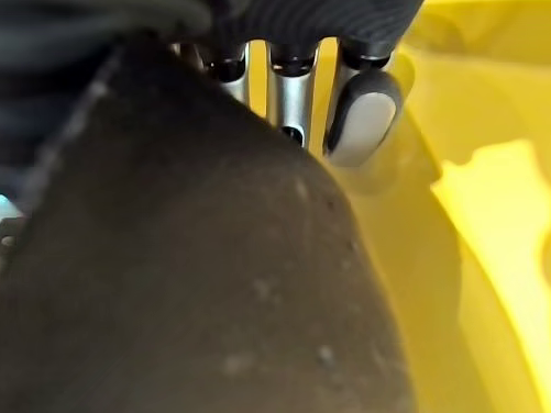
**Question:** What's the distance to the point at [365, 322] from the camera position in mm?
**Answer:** Approximately 63 mm

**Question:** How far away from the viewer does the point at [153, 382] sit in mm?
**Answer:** Approximately 40 mm

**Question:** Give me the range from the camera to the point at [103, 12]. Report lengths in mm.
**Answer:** Approximately 44 mm

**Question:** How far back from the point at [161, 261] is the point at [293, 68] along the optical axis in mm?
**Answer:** Approximately 50 mm

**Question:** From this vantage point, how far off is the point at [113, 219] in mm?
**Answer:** Approximately 48 mm

